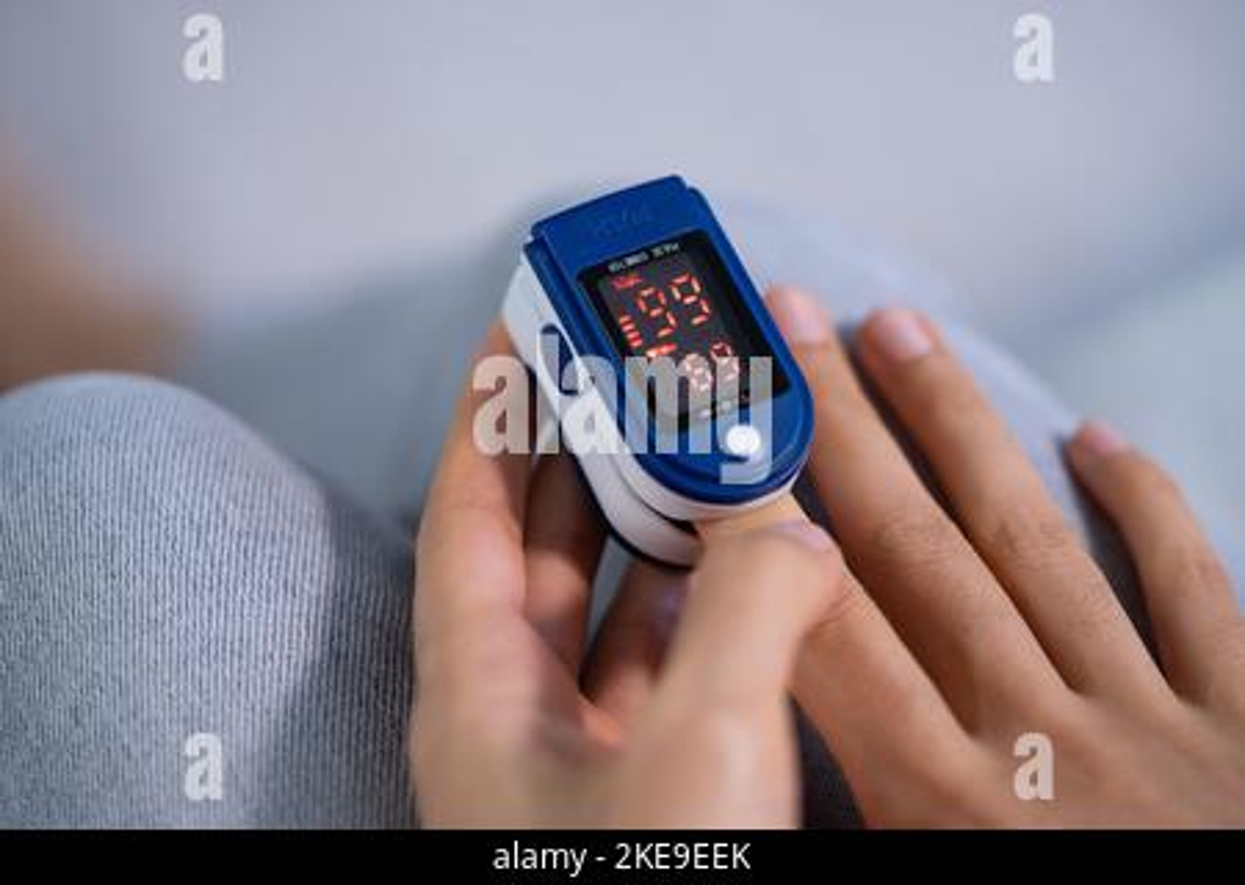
Before the grasp: does the pulse oximeter at column 676, row 322 fit within a 0.02m grip aperture? (Y/N)
=> N
real length of the blue plastic casing at column 590, row 336?
=> around 0.055m
Between the pulse oximeter at column 676, row 322 and the blue plastic casing at column 590, row 336, how far is it?
=> Looks like 0.014m.
